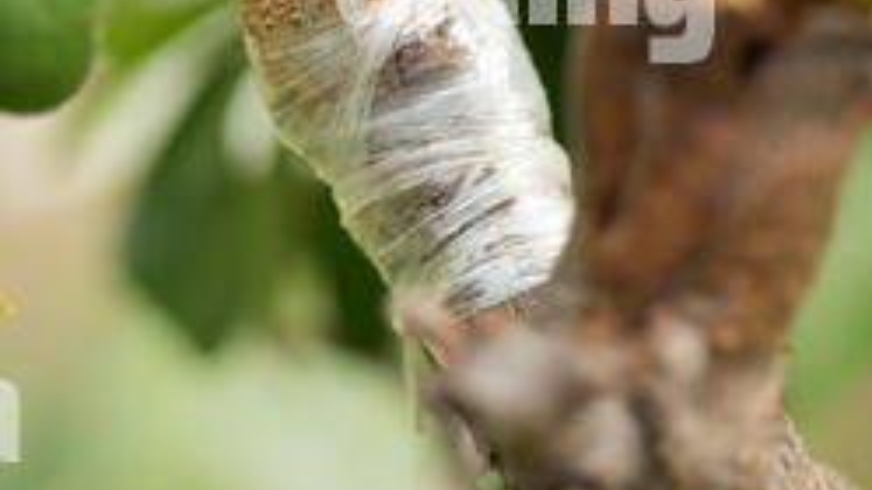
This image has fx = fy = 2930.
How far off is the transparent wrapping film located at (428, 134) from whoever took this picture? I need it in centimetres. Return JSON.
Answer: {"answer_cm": 47.0}
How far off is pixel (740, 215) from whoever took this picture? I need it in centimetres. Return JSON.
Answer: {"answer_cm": 36.7}
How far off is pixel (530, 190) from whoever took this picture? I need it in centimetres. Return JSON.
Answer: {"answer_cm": 47.1}
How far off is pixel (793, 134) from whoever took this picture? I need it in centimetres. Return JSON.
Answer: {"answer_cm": 36.3}
